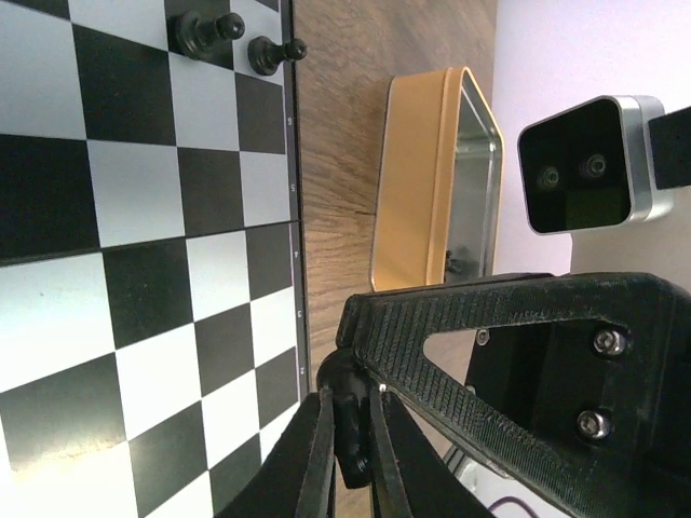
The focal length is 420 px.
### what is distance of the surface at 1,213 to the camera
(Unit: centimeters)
Approximately 10.5 centimeters.

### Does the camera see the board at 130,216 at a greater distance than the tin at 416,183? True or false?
False.

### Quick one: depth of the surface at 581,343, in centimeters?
Approximately 11.1 centimeters.

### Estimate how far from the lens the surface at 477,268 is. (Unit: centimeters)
Approximately 45.5 centimeters.

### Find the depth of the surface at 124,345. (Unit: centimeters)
Approximately 13.6 centimeters.

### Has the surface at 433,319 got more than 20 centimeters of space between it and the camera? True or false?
False.

